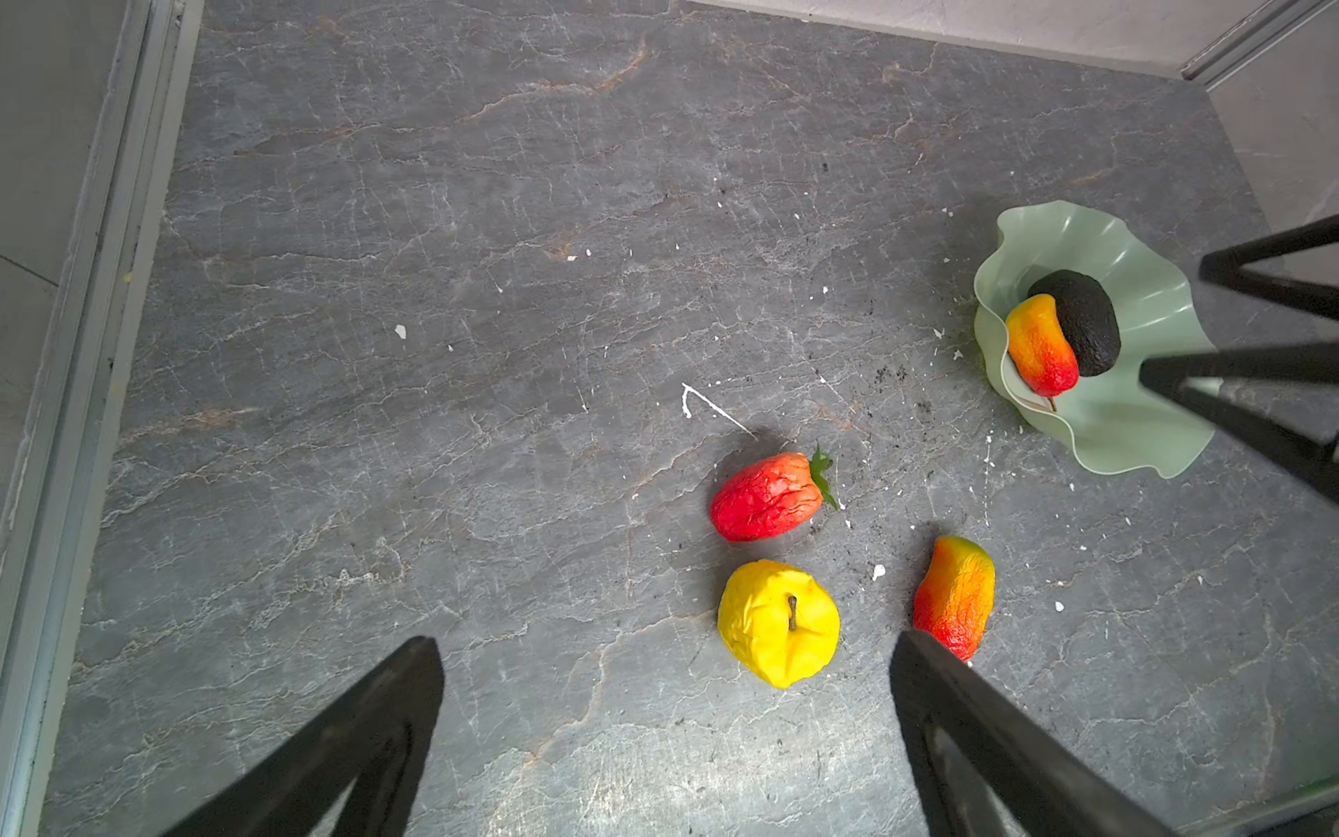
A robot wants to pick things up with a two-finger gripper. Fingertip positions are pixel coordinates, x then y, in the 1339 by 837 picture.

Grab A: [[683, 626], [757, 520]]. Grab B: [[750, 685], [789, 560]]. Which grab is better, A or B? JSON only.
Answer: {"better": "B", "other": "slips"}

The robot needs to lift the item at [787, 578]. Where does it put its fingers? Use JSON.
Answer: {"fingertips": [[749, 694], [782, 549]]}

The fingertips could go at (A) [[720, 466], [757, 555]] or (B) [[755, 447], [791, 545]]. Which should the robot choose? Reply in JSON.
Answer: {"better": "B", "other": "blocked"}

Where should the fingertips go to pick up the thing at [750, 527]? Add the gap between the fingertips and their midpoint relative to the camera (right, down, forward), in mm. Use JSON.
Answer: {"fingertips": [[750, 447], [793, 543]], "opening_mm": 69, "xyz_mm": [74, 61, 336]}

